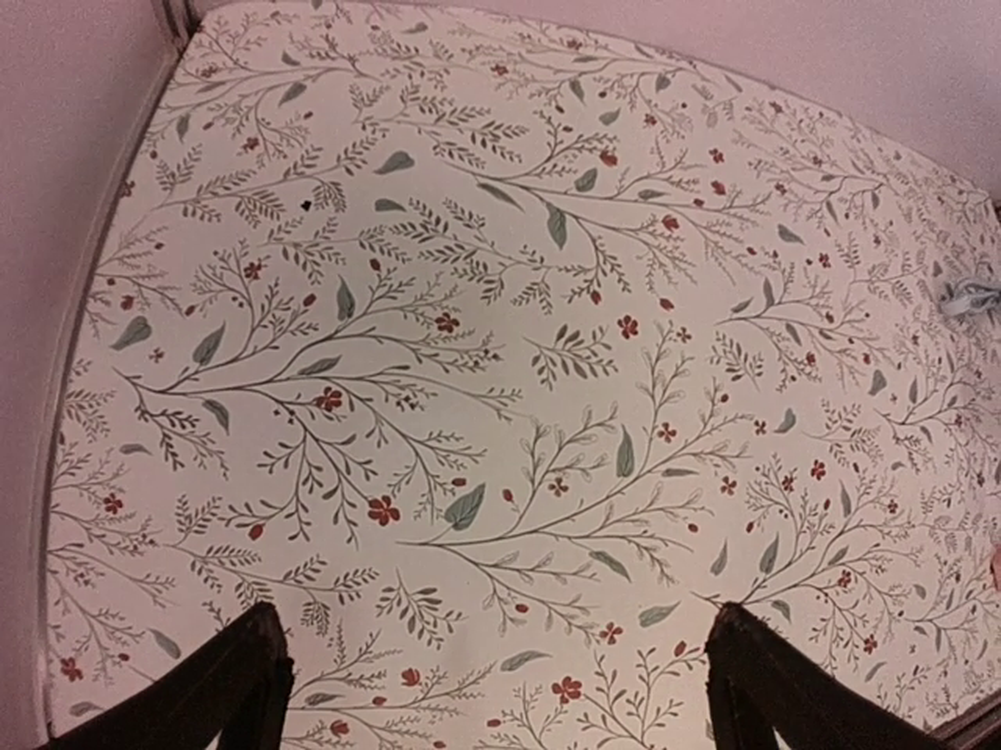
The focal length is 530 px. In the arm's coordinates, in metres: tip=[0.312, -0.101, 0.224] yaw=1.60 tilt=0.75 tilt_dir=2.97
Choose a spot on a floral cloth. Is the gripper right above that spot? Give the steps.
Floral cloth: at (512, 344)
Going straight down, the gripper lands at: (428, 562)
Offset right in the picture ≈ 0.052 m
Offset up in the picture ≈ 0.140 m
Picture right, in the arm's axes = (cos(yaw), sin(yaw)) = (cos(1.60), sin(1.60)) = (-0.029, 1.000)
Picture up, in the arm's axes = (-sin(yaw), cos(yaw)) = (-1.000, -0.029)
Move = offset right × picture right + offset up × picture up = 0.052 × (-0.029, 1.000) + 0.140 × (-1.000, -0.029) = (-0.142, 0.048) m
New position = tip + move = (0.312, -0.101) + (-0.142, 0.048) = (0.170, -0.053) m
Length of the move = √((-0.142)² + 0.048²) = 0.150 m
Lined up (within 0.02 m)? 0.150 ≥ 0.02, so no
